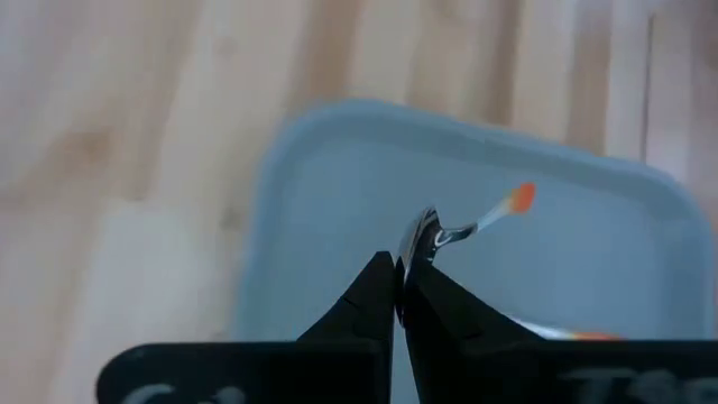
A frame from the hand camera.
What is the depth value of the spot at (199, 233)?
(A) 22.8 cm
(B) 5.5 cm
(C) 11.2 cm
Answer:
A
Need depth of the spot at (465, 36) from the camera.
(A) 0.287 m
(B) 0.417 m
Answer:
A
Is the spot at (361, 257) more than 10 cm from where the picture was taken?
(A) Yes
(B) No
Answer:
A
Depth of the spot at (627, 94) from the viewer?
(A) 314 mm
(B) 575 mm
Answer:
A
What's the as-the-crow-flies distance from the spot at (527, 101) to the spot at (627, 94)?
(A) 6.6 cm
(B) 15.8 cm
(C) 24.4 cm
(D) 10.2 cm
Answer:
D
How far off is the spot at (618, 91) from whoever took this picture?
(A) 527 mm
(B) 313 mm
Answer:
B
